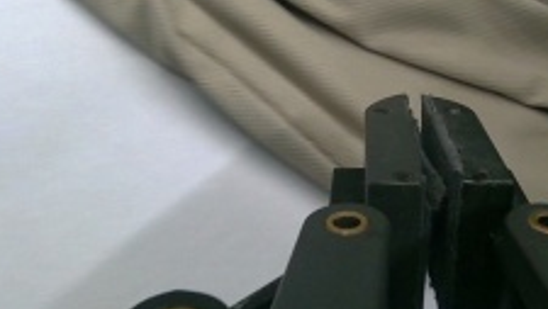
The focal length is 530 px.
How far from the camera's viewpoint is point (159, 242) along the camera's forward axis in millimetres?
125

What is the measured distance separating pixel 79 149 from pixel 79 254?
0.027m

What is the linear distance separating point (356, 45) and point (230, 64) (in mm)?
44

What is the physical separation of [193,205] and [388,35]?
8.7 centimetres

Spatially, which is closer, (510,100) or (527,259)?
(527,259)

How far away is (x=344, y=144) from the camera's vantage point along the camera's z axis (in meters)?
0.143

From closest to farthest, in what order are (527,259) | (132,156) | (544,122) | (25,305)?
1. (527,259)
2. (25,305)
3. (132,156)
4. (544,122)

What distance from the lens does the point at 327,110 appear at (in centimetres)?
15.4

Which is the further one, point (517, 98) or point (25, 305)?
point (517, 98)

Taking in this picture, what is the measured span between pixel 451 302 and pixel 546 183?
0.094 metres

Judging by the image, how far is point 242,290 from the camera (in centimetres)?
12.2

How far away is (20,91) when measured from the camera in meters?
0.141

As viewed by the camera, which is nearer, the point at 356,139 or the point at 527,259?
the point at 527,259

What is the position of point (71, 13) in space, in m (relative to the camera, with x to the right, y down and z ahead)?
(-0.056, -0.040, 0.158)

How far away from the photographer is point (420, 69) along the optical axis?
0.558 ft

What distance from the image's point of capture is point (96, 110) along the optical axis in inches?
5.58

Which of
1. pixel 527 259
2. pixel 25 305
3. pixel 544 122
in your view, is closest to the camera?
pixel 527 259

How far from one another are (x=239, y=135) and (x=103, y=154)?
0.033 meters

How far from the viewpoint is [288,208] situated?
0.444 feet

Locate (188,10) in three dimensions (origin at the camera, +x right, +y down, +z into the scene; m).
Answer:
(-0.025, -0.044, 0.166)

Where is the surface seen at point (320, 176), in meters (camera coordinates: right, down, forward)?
(0.012, 0.005, 0.133)

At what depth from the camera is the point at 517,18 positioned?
0.577 feet

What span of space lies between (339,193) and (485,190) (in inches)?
0.92
